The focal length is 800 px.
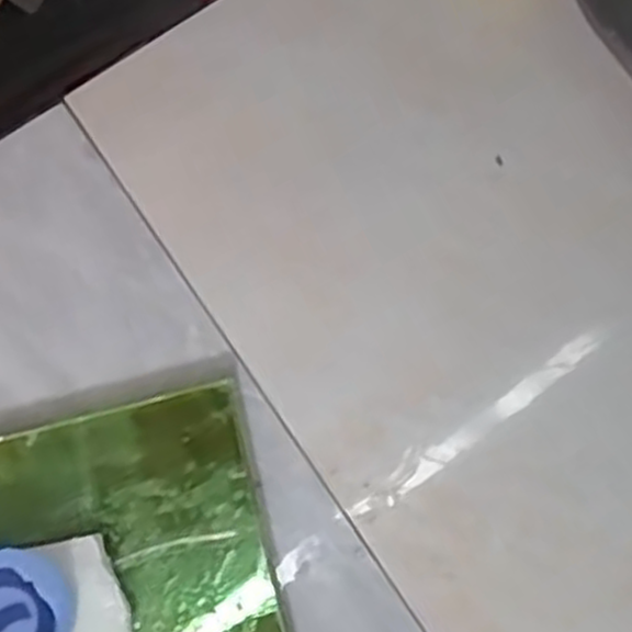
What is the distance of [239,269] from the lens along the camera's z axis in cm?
17.8

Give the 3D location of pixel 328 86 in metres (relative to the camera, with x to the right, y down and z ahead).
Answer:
(0.003, -0.054, 0.183)

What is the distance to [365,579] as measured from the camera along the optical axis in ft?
0.565

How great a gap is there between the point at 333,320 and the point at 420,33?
7.1 centimetres

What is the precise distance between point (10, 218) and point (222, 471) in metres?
0.072

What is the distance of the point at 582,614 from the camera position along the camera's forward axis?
0.572 feet

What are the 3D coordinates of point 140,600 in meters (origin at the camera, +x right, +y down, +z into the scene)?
(-0.035, 0.056, 0.165)

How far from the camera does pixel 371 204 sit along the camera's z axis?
0.183 m

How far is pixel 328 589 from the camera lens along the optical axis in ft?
0.561

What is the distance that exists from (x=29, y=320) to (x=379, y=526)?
0.283 feet

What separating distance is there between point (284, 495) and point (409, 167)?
0.255 feet

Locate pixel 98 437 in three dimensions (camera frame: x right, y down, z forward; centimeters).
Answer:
(-4.5, 2.5, 16.9)

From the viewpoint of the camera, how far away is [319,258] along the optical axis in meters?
0.181

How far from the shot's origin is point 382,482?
0.174m

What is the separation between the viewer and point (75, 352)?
173 millimetres

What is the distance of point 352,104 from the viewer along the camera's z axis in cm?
18.4

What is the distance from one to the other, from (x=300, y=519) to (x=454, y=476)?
0.111 ft

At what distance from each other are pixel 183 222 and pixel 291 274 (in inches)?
1.06
